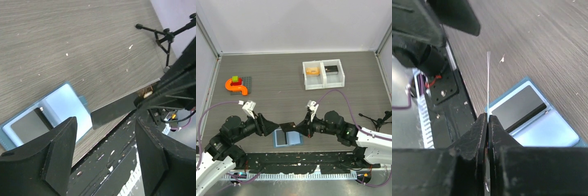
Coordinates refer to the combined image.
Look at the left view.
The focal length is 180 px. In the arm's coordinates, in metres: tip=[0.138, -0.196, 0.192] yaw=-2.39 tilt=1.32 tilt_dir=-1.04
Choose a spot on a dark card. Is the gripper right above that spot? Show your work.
Dark card: pixel (115, 111)
Going straight down, the gripper lands at: (29, 141)
Gap right in the image ≈ 0.046 m
Gap up in the image ≈ 0.024 m
Image right, in the arm's axes = (cos(yaw), sin(yaw)) = (cos(-2.39), sin(-2.39)) = (-0.731, -0.683)
Image up, in the arm's axes = (-sin(yaw), cos(yaw)) = (0.683, -0.731)
Move = gap right * image right + gap up * image up = 0.046 * (-0.731, -0.683) + 0.024 * (0.683, -0.731) = (-0.017, -0.049) m
Goal = tip + move = (0.138, -0.196) + (-0.017, -0.049) = (0.121, -0.245) m
Distance to move = sqrt((-0.017)^2 + (-0.049)^2) = 0.052 m
Lined up (within 0.02 m)? 0.052 >= 0.02, so no
